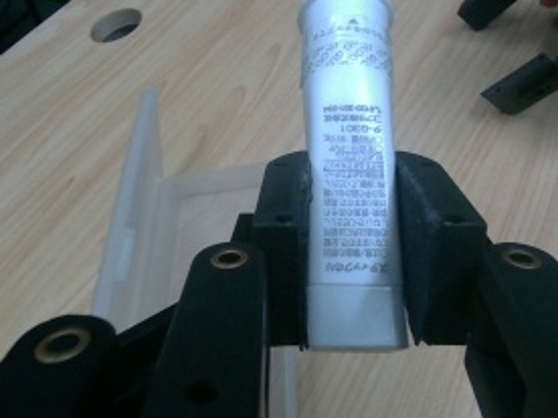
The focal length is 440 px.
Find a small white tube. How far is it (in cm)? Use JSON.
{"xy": [354, 309], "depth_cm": 8.3}
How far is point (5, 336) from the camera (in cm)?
23.3
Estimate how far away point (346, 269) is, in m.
0.09
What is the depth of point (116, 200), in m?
0.16
